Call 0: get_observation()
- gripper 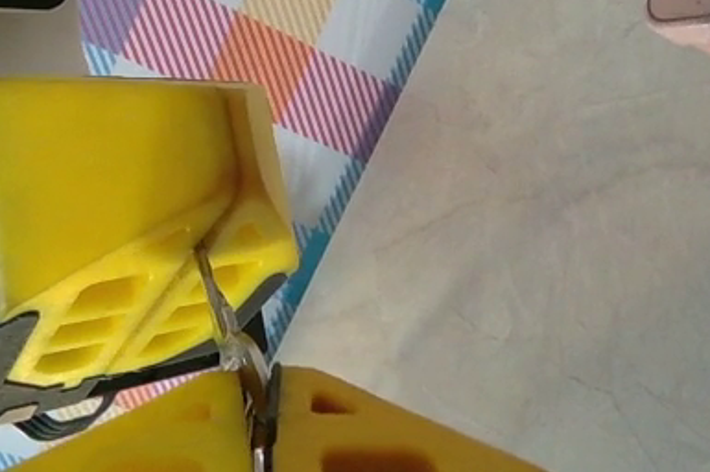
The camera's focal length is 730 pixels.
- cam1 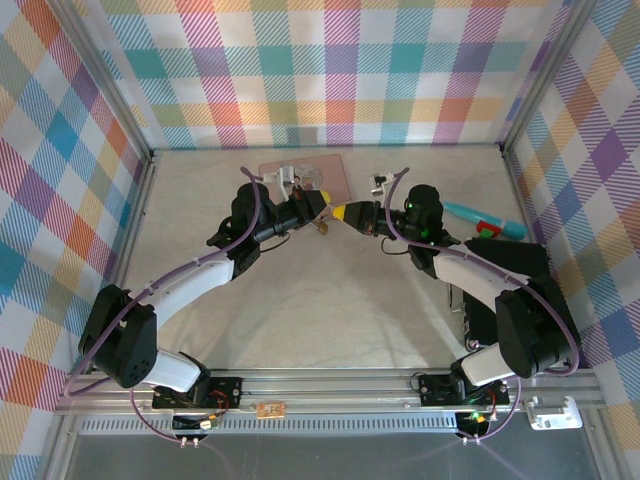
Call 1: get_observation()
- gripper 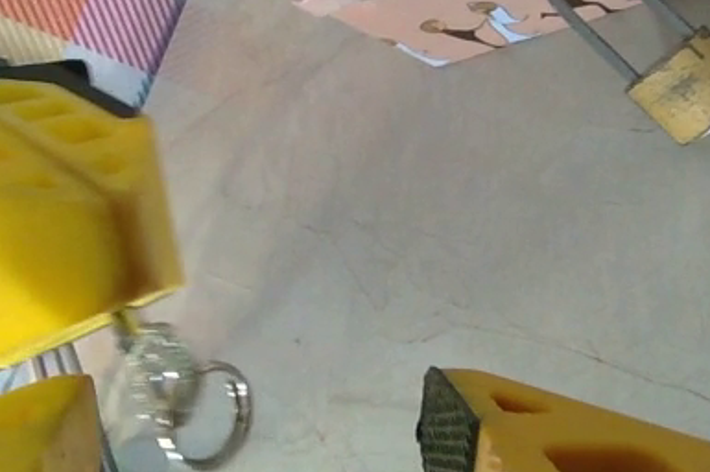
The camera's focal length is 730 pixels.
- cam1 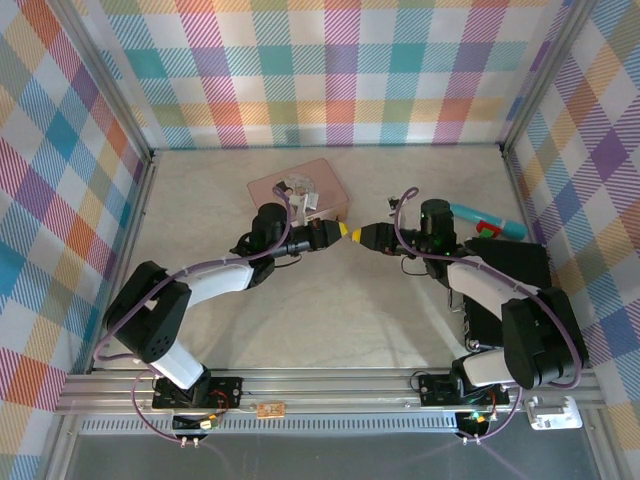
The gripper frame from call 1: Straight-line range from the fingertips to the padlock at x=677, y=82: 19.3 cm.
